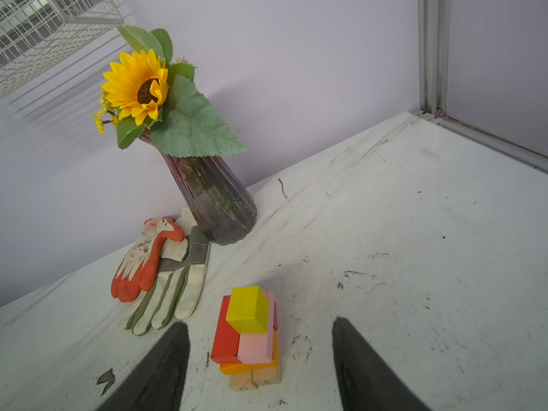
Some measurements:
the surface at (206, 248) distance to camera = 39.4 cm
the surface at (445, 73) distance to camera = 43.9 cm
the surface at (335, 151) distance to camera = 46.4 cm
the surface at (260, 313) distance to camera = 21.3 cm
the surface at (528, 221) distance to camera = 25.3 cm
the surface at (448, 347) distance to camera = 20.6 cm
